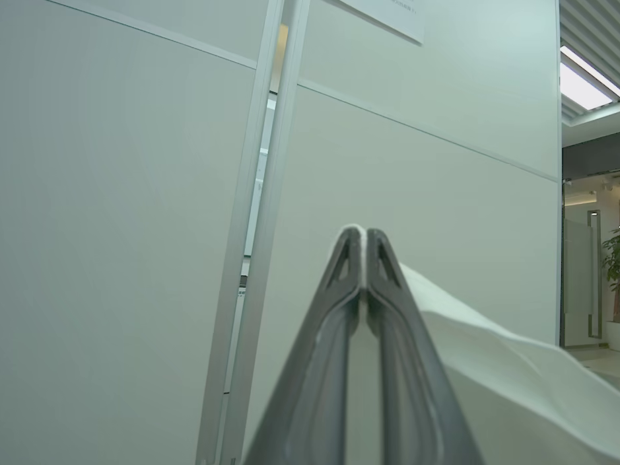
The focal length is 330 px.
Which one is closer to the lens, the point at (210,146) or the point at (465,115), in this image? The point at (210,146)
does the point at (496,126) sit closer to the lens than the point at (233,438) does
Return a boolean. False
What's the depth of the point at (529,295) in this frame in mm? Around 768 mm
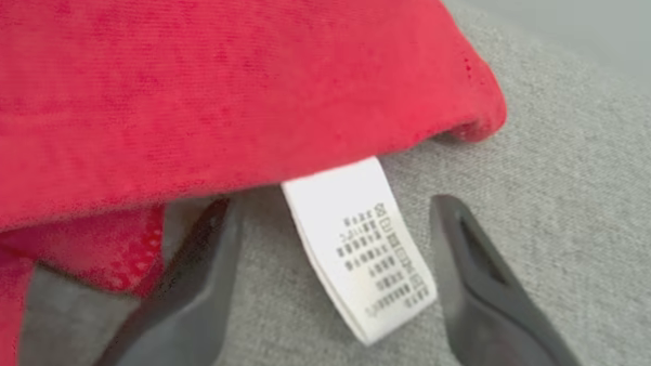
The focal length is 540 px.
Which one is closer to the lens, the point at (601,232) or the point at (415,347), in this image? The point at (415,347)
does the point at (596,80) sit closer to the lens than the point at (599,339) does
Return a boolean. False
What's the depth of the point at (559,203) in this frame in mm? Around 163 mm
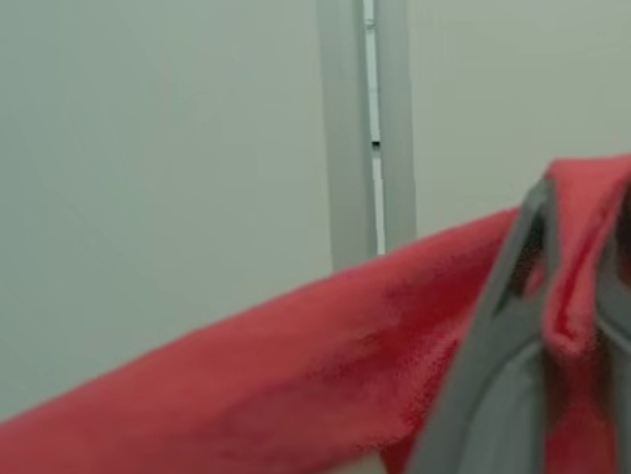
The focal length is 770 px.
does the point at (92,326) sit closer to the lens than the point at (518,42) does
Return a boolean. False
What's the depth of the point at (320,8) in this frame in mm? Around 677 mm
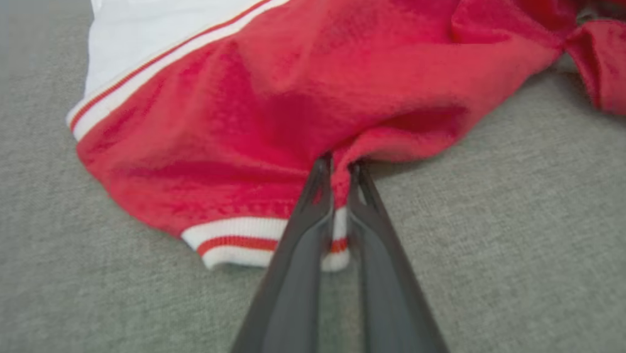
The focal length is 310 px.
does the point at (45,184) sit closer to the lens than the red cloth located at (330,71) does
Return a boolean. False
What's the depth of the point at (576,38) in this frame in mm? Around 113 mm
